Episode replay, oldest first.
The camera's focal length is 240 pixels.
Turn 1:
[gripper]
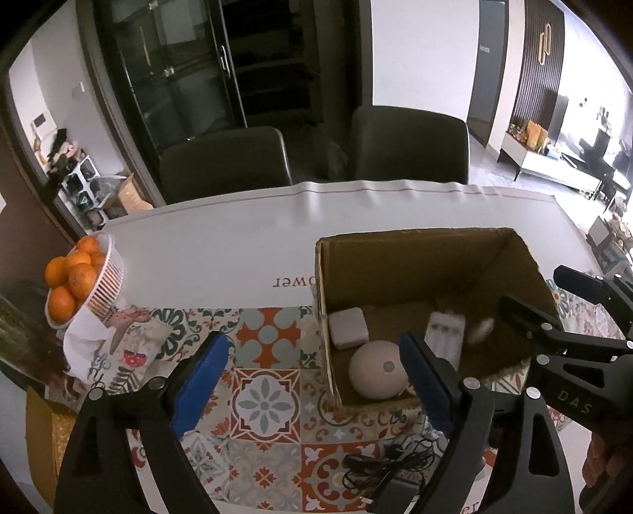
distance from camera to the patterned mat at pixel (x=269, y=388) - 28.4 centimeters
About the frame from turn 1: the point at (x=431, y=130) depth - 56.5 centimeters
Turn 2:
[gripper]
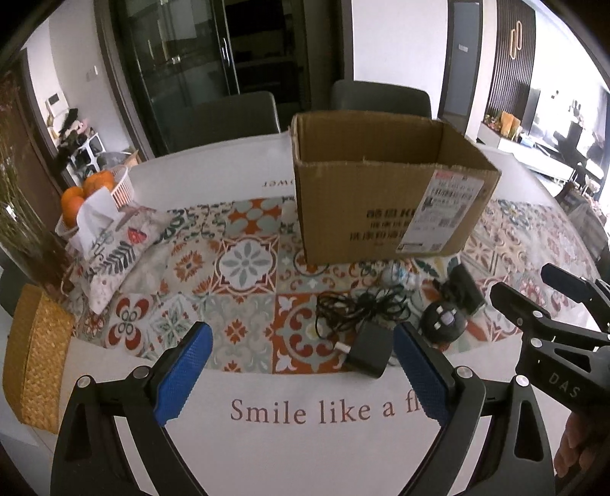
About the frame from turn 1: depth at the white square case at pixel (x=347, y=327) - 28.3 centimeters
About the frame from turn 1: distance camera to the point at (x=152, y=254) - 44.6 centimeters
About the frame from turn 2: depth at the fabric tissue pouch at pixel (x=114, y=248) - 29.3 centimeters
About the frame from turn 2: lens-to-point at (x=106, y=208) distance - 28.4 centimeters
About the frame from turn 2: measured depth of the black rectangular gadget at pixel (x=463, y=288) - 24.5 centimeters
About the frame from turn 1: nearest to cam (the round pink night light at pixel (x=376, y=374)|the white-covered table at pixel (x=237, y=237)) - the round pink night light
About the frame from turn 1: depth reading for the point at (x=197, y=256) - 42.7 centimeters
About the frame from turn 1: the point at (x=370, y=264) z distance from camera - 24.6 centimeters
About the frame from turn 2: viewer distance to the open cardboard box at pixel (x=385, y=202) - 22.0 centimeters
